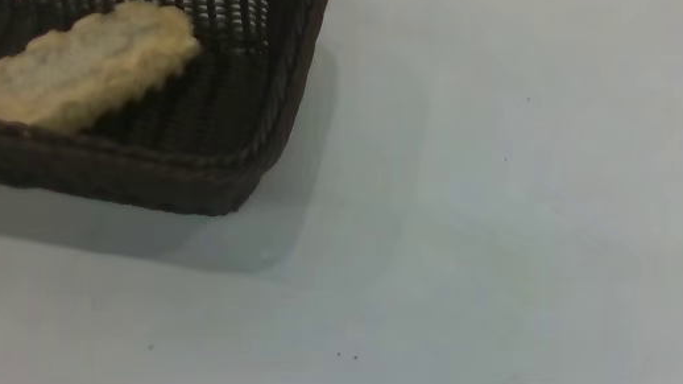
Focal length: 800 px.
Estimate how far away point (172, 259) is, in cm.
49.1
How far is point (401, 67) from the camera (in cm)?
57.6
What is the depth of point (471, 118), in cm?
55.4
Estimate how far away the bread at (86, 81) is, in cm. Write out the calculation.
Physical size ≈ 6.1 cm
Opposite edges: (62, 32), (102, 114)
Size in pixels = √((102 − 62)² + (114 − 32)²) = 91 px
Distance = focal length × physical size ÷ size in pixels = 800 × 6.1 ÷ 91 = 53.6 cm
